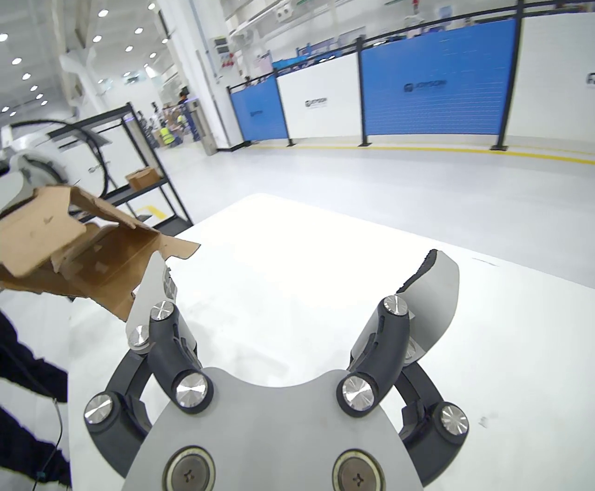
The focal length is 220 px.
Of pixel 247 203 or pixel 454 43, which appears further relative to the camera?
pixel 454 43

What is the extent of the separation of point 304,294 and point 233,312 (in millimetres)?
118

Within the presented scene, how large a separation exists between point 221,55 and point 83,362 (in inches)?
176.97

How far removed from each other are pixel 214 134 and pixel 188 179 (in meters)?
1.236

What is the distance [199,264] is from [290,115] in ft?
11.020

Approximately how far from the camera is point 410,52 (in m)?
2.032

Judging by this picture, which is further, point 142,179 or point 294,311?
point 142,179

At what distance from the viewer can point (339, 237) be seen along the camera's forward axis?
452 mm

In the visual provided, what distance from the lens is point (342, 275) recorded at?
14.66 inches

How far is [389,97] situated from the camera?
7.782ft

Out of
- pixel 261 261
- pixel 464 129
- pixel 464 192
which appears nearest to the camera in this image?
pixel 261 261

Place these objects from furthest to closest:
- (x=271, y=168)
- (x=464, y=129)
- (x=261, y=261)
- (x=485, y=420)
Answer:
(x=271, y=168)
(x=464, y=129)
(x=261, y=261)
(x=485, y=420)

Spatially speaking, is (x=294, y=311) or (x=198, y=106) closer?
(x=294, y=311)

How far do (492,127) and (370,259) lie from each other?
265.7 centimetres

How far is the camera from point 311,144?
3477 mm

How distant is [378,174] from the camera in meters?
2.155

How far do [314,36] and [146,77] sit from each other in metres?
3.551

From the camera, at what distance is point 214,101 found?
3.675m

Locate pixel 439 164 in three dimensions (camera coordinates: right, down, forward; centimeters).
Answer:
(148.7, -70.4, 200.5)

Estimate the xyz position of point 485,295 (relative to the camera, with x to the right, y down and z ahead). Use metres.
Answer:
(0.270, 0.073, 0.276)

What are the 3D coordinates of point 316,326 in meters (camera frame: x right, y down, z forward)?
(0.049, 0.120, 0.311)

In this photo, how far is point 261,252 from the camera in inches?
18.95

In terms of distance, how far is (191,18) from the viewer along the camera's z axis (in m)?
3.093
